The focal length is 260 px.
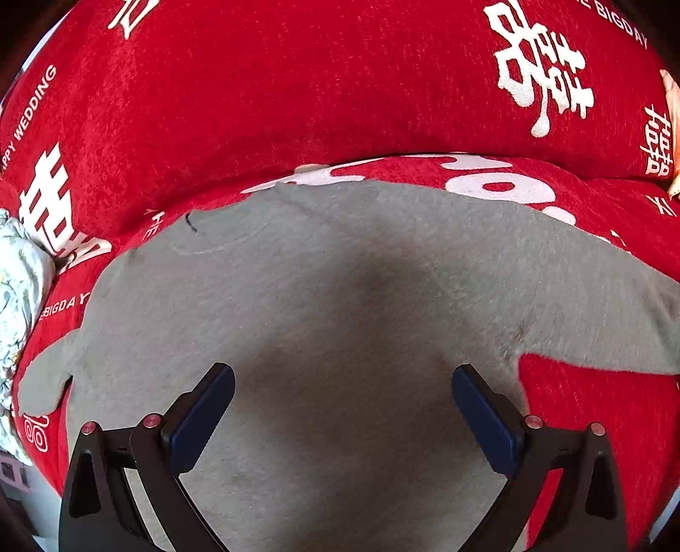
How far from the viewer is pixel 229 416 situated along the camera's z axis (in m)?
0.136

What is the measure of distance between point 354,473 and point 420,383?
59mm

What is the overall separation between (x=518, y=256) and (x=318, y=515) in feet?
0.662

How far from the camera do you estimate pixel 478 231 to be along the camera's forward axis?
176 millimetres

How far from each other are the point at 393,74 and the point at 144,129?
280 millimetres

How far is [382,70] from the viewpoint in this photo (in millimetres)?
179

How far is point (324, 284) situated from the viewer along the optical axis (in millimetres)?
176

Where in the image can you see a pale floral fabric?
(16,288)

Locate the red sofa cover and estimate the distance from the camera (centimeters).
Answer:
[254, 106], 20.3 centimeters

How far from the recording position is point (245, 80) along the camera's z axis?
0.181 meters

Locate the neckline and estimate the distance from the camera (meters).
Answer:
(221, 242), 0.232 meters

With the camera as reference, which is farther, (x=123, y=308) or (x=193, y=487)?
(x=123, y=308)

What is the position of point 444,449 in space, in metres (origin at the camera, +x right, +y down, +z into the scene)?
(0.051, 0.080, 0.106)

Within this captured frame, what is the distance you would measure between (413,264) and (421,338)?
51 millimetres

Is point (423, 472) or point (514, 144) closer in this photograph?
point (423, 472)

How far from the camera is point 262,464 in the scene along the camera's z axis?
117 mm

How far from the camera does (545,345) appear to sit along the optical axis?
0.393ft

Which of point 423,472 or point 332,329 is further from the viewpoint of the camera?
point 332,329

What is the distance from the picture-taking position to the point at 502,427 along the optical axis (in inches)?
2.47

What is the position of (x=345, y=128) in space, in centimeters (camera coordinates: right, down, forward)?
(0.3, -16.7, 23.3)
